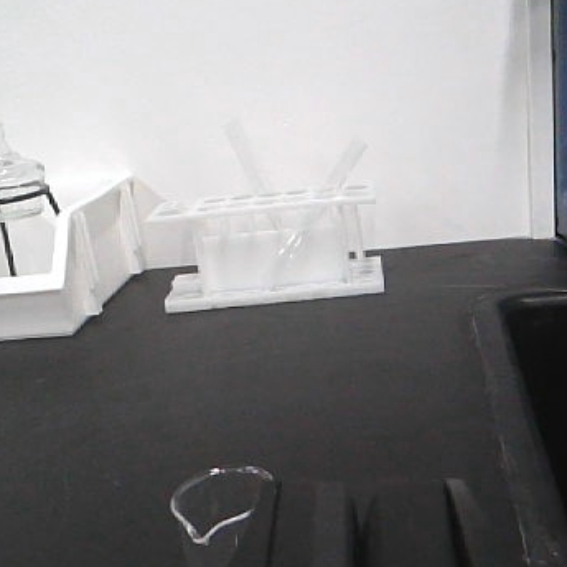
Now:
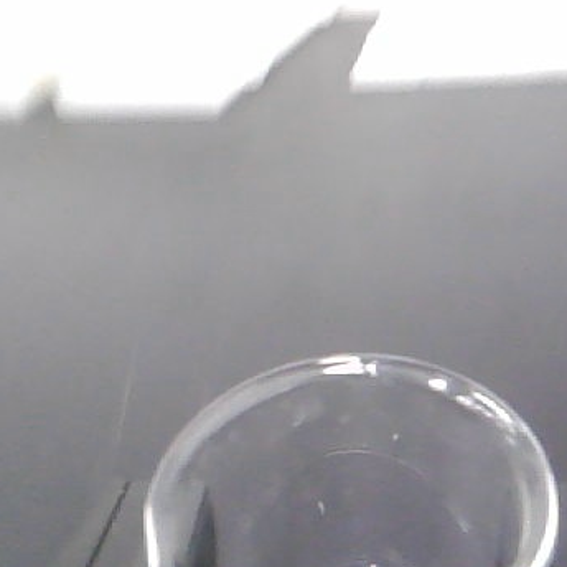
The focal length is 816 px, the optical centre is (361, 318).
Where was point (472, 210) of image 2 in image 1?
[244, 358]
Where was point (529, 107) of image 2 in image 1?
[273, 304]
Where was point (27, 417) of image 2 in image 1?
out of view
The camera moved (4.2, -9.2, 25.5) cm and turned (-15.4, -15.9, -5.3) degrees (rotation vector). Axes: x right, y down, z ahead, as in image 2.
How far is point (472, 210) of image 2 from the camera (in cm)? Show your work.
In image 1: (244, 358)
Lens distortion: small
With the camera's turn undone = (244, 358) rotated by (15.4, 15.9, 5.3) degrees = (480, 134)
Parallax in y = 134 − 210 = -76 px
Pixels from centre = 134 − 318 = -184 px
Depth = (focal length × move down − pixels from centre × move ahead) / parallax = (816 × (-9.2) − (-184) × 25.5) / (-76) = (-7507.2 − (-4692)) / (-76) = -2815.2 / (-76) = 37.0 cm
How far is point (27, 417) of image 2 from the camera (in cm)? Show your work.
In image 1: out of view, so can't triangulate
Depth ≈ 30.3 cm
